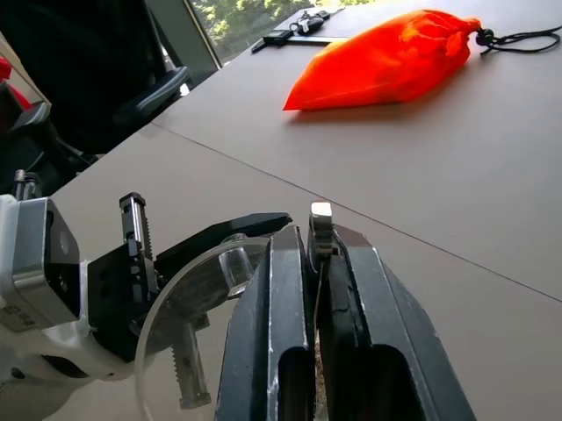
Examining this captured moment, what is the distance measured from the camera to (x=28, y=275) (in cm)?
11.0

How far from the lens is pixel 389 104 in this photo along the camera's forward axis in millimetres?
350

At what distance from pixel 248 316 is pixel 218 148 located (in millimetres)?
381

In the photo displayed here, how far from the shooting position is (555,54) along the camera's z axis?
0.31 meters

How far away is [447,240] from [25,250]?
8.77 inches

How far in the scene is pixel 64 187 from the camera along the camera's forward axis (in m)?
0.55

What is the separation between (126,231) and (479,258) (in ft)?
0.65

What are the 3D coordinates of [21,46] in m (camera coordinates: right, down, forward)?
(-0.643, -0.426, 0.869)

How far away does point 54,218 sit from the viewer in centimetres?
13.1

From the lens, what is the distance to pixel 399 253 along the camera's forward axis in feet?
0.76

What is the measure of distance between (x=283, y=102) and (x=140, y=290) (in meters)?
0.35

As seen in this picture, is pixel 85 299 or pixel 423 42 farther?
pixel 423 42

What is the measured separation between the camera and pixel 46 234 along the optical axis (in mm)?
120

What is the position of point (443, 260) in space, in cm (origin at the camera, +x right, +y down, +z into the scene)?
(10.5, 3.0, 21.5)

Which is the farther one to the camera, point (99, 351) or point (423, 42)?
point (423, 42)

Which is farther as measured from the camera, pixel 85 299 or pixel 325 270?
pixel 85 299

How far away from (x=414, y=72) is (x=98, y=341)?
32.6 centimetres

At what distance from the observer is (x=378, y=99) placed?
0.35m

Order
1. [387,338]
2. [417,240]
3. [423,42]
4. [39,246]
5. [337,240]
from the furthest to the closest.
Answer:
[423,42] → [417,240] → [39,246] → [337,240] → [387,338]

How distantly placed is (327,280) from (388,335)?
0.02 metres

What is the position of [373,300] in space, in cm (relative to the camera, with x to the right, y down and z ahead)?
(1.8, 1.6, 6.4)

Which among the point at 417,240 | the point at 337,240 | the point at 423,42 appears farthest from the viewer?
the point at 423,42

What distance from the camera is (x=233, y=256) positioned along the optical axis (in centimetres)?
13.6
